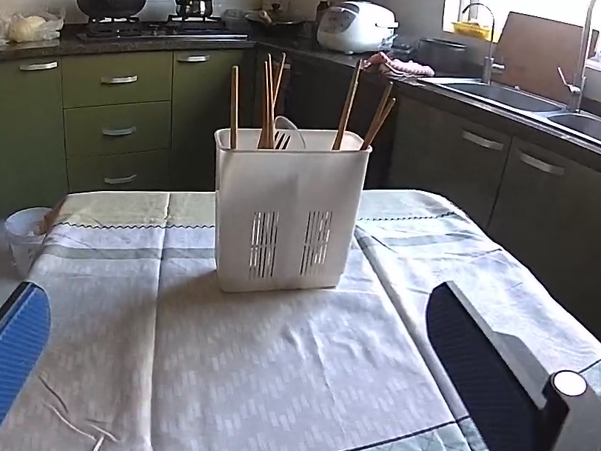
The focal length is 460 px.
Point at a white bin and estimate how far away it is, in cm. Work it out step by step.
Position in the image: (287, 208)
Opposite edges: (216, 209), (357, 209)
Span in the image = 357 - 216 = 141 px
Physical span ≈ 13.7 cm
Depth = focal length · physical span / span in the image = 460 · 13.7 / 141 = 44.7 cm
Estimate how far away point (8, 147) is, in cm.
167.7
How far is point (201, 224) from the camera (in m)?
0.588
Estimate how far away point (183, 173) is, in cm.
209.8
